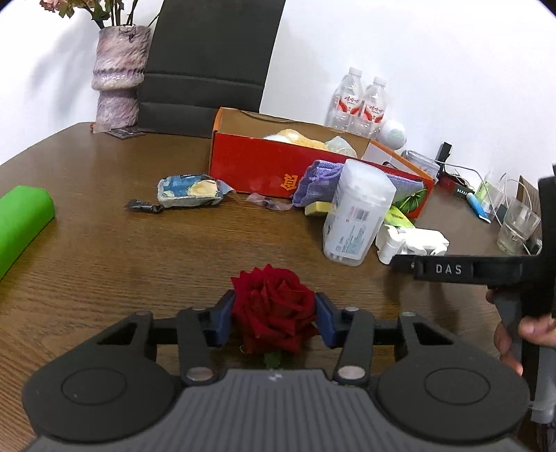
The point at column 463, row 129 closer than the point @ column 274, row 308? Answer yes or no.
no

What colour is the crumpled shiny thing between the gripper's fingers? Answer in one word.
Red

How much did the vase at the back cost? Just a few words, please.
Can't tell from the photo.

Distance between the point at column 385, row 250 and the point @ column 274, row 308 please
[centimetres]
Roughly 16.1 centimetres.

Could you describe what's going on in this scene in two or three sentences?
A black gripper reaches over a brown wooden table, with a crumpled, shiny red object between its fingers. Farther back are a white can, some packets and a red-sided box full of assorted items, with two clear bottles behind it. A dark chair back and a tall vase of flowers stand against a white wall.

